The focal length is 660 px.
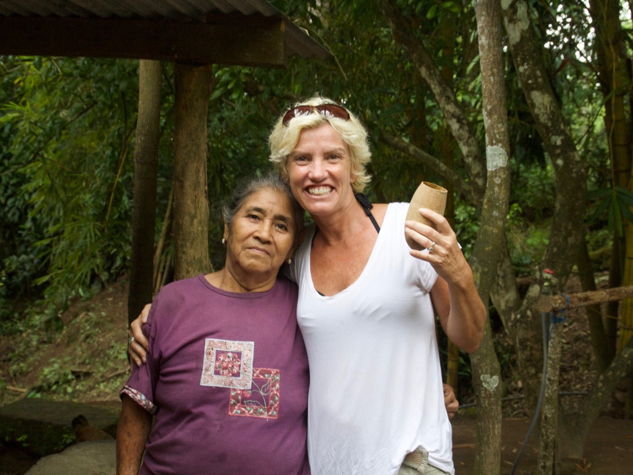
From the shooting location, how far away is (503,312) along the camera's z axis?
3.84 meters

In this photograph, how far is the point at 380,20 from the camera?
16.2 ft

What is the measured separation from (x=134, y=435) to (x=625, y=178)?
4099 mm

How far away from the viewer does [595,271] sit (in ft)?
28.6

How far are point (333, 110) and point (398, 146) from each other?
2314 mm

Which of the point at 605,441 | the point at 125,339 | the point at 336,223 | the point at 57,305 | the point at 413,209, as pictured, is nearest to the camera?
the point at 413,209

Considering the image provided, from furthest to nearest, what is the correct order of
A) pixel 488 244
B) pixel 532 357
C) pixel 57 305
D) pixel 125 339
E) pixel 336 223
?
pixel 125 339
pixel 57 305
pixel 532 357
pixel 488 244
pixel 336 223

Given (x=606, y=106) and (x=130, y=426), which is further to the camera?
(x=606, y=106)

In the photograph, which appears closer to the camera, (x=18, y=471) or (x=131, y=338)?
(x=131, y=338)

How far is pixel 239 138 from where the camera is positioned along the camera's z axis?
6345 millimetres

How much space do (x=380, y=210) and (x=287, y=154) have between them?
34 centimetres

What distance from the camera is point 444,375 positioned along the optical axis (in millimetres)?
6785

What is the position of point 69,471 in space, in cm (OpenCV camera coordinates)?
(-134, 127, 359)

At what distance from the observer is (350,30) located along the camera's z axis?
4981 mm

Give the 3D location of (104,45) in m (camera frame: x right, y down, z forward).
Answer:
(-0.88, -0.80, 2.74)

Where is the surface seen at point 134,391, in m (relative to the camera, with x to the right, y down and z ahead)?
(-0.56, 0.47, 2.02)

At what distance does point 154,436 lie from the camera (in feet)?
6.66

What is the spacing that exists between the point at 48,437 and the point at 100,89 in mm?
2638

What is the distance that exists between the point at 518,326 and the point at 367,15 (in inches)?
94.7

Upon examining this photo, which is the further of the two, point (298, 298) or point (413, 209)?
point (298, 298)

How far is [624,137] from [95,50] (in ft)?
12.3

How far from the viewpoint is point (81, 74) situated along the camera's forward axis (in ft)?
14.9

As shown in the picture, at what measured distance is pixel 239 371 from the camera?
1.97 metres
